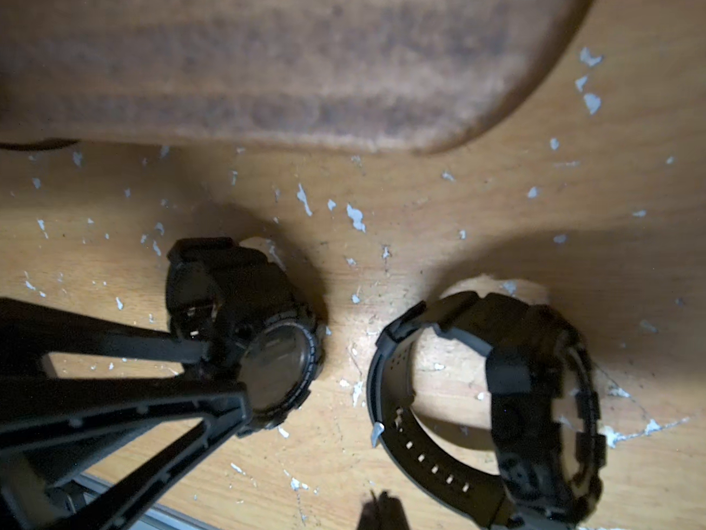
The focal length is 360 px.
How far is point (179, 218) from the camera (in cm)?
18.3
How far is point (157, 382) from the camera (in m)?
0.111
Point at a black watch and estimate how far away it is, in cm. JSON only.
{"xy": [540, 497], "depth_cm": 8.8}
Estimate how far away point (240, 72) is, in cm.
5.8
